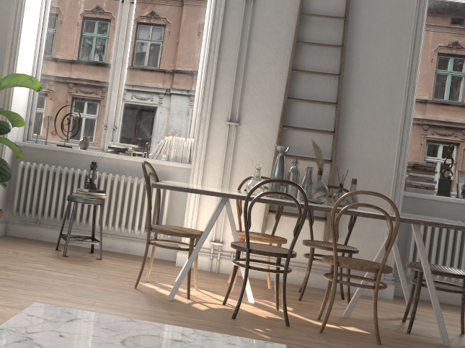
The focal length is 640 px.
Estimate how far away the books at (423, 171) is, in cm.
591.1
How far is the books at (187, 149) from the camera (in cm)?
625.4
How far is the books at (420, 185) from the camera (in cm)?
589.8
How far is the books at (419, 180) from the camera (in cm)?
591.3
